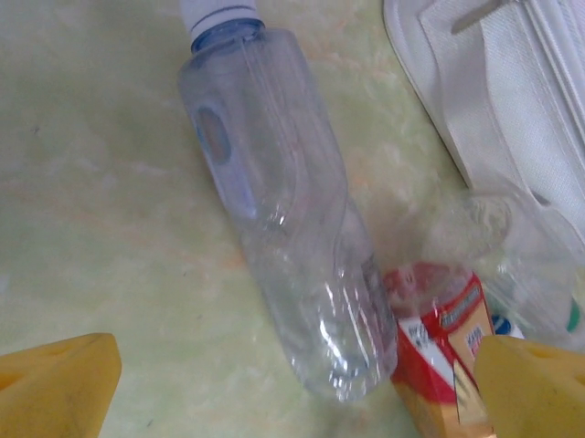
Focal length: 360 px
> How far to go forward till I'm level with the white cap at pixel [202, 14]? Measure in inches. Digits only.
4
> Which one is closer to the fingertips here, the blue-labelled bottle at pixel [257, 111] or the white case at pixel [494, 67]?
blue-labelled bottle
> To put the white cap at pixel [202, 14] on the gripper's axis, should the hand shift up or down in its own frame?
up
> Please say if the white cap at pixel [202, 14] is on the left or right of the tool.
left
